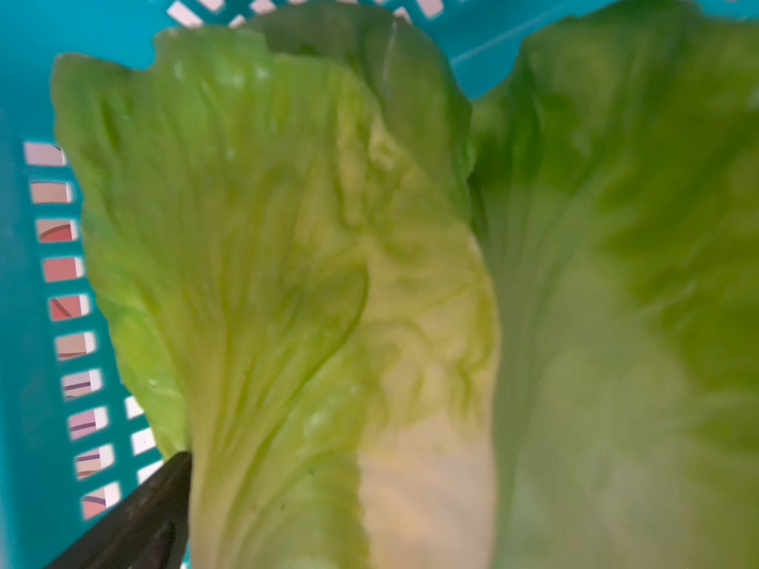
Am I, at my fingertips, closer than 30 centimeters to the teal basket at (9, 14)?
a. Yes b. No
a.
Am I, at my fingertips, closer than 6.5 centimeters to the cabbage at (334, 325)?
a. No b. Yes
b.
